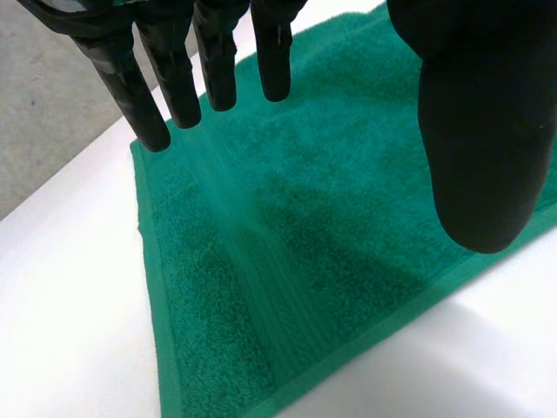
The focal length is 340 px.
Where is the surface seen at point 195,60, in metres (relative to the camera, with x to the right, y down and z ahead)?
(-0.158, -0.284, 0.638)

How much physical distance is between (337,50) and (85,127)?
476mm

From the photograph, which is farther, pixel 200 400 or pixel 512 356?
pixel 200 400

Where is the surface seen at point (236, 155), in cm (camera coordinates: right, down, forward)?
(-4.0, -5.2, 31.7)

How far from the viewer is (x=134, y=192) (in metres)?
0.37

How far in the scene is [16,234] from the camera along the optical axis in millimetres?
473

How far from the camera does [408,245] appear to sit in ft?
0.59

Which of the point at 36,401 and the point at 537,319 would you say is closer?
the point at 537,319

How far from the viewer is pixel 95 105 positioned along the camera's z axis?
60.0 cm

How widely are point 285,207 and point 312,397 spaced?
0.12m

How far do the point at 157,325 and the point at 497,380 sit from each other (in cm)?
18.7

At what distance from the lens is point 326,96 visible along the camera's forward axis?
0.32m

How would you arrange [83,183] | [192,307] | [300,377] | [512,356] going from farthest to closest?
[83,183] > [192,307] > [300,377] > [512,356]

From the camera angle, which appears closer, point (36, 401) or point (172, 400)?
point (172, 400)

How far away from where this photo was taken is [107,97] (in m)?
0.61

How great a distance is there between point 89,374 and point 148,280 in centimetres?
6.9

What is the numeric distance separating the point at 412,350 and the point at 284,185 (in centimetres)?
14.4

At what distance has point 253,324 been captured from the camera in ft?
0.62

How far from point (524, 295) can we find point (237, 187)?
203mm

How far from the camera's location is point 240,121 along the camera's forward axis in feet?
1.18

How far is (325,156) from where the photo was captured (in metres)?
0.26

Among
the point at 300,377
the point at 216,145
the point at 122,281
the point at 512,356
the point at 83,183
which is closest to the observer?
the point at 512,356

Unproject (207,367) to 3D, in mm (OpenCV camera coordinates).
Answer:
(-39, 84, 184)
